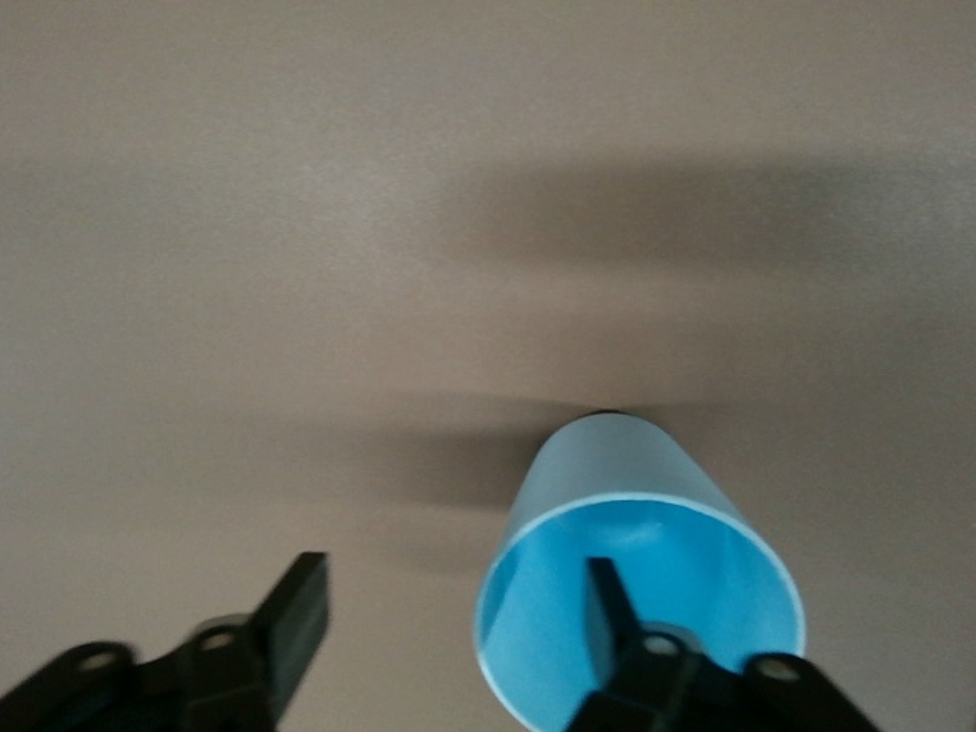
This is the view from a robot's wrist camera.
The gap from the gripper tips to the light-blue cup is around 0.060 m.
